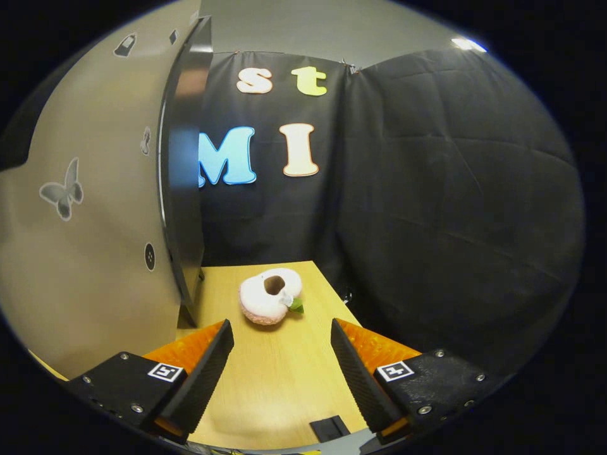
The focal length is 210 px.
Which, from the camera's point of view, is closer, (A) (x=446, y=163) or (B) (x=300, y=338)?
(B) (x=300, y=338)

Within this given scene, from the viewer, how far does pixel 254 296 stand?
0.463 metres

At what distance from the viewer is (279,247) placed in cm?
92.0

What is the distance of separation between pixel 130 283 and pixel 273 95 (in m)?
1.034

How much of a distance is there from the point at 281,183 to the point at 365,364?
84.8 centimetres

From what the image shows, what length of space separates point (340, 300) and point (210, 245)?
604 millimetres

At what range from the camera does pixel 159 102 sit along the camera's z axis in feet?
0.654

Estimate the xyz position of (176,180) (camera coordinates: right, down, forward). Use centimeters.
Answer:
(-23.8, -10.4, 32.0)

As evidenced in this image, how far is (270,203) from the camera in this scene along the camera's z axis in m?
0.872

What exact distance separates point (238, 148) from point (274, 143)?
0.527 ft

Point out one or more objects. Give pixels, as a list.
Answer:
- cabinet door (85,208)

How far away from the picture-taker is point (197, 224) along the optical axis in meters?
0.540

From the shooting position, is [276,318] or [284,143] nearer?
[276,318]

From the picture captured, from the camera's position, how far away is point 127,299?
0.137 metres

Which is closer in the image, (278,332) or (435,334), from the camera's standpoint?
(278,332)

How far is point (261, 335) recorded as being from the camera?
41.7cm

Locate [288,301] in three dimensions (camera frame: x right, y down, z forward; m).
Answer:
(-0.035, 0.217, 0.493)

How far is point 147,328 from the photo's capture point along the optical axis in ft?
0.535
